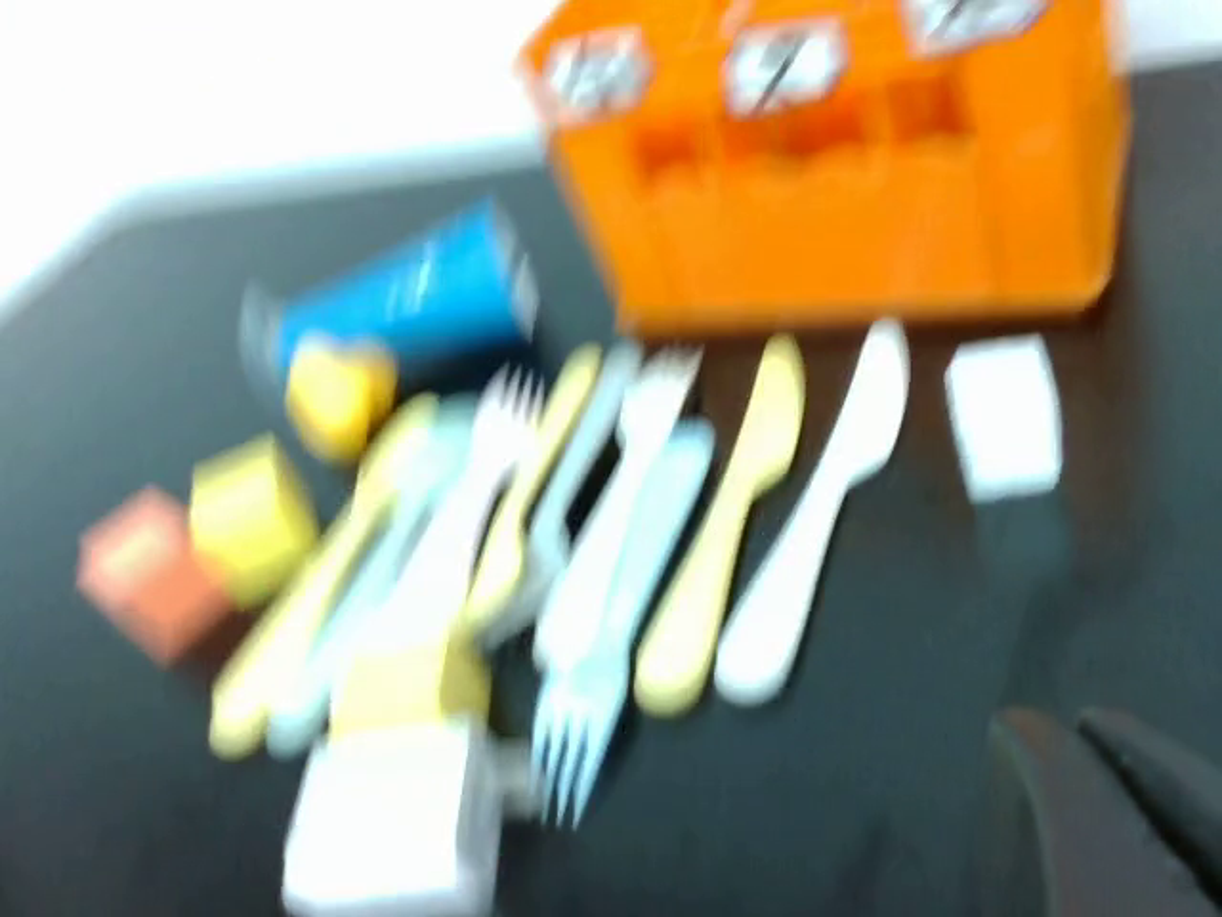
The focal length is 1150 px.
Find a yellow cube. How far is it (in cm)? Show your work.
Position in the image: (252, 511)
Edges: (197, 551), (303, 490)
Size in pixels = √((303 - 197)² + (551 - 490)²) = 122 px
Actual size ≈ 5.2 cm
Depth = focal length · actual size / size in pixels = 1150 · 5.2 / 122 = 49.0 cm
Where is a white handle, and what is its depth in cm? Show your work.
Position in the image: (757, 650)
Edges: (754, 574), (812, 594)
Size in pixels = √((812 - 754)² + (594 - 574)²) = 61 px
Actual size ≈ 2.1 cm
Depth = focal length · actual size / size in pixels = 1150 · 2.1 / 61 = 39.6 cm
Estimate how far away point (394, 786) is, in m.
0.332
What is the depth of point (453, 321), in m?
0.544
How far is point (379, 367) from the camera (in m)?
0.549
